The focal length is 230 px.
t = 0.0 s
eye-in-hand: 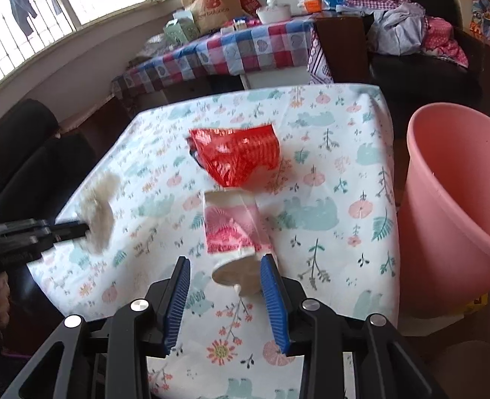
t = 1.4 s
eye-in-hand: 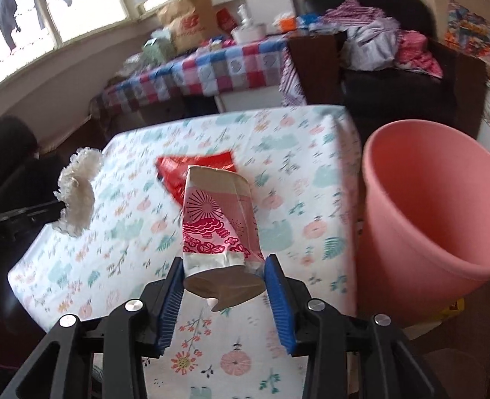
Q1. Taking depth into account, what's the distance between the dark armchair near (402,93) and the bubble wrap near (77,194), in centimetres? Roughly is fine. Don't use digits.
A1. one hundred five centimetres

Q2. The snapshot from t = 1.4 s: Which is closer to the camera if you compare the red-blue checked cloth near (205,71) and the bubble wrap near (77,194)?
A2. the bubble wrap

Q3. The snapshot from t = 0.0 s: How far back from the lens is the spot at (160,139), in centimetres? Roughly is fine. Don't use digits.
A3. forty centimetres

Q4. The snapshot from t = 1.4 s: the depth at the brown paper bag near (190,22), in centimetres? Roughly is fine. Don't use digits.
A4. one hundred five centimetres

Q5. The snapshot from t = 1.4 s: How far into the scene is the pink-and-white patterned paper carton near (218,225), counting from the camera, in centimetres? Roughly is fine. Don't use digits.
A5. thirteen centimetres

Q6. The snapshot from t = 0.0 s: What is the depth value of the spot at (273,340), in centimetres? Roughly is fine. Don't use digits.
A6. fourteen centimetres

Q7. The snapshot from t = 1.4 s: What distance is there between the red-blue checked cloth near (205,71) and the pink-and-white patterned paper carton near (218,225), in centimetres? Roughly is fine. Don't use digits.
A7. one hundred two centimetres

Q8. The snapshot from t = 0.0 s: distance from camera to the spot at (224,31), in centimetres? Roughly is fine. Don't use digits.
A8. ninety-three centimetres

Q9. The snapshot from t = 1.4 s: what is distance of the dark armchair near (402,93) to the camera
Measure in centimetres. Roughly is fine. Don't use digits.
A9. seventy-one centimetres

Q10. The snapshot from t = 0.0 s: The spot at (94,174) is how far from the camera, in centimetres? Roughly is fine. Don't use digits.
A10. forty centimetres

